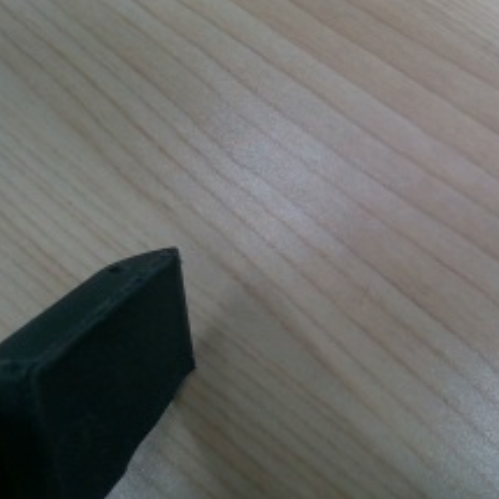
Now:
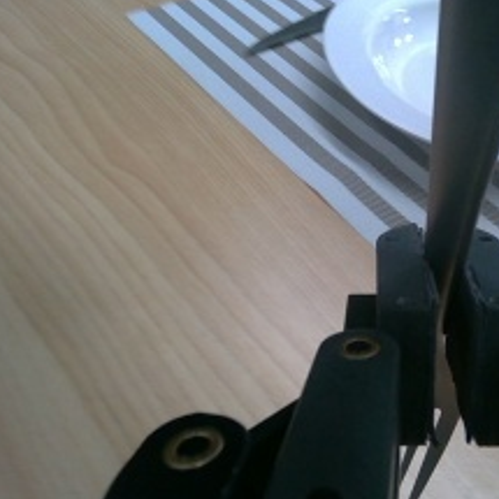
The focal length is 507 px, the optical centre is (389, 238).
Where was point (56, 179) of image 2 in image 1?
out of view
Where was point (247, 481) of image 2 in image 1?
on the gripper
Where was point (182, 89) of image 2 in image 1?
out of view
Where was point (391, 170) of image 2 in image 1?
out of view
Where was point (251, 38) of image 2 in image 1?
out of view
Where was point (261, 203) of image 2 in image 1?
out of view
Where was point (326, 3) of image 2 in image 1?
out of view
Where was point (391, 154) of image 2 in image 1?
out of view
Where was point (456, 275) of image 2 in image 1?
out of view
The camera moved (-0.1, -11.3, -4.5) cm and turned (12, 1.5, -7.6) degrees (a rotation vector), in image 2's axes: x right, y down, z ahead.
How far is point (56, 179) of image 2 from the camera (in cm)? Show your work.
Same point in image 1: out of view, so can't triangulate
Depth by eye: about 26.4 cm
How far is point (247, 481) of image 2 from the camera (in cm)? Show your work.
Same point in image 1: it moves with the camera, so can't triangulate
Depth by eye: about 5.6 cm
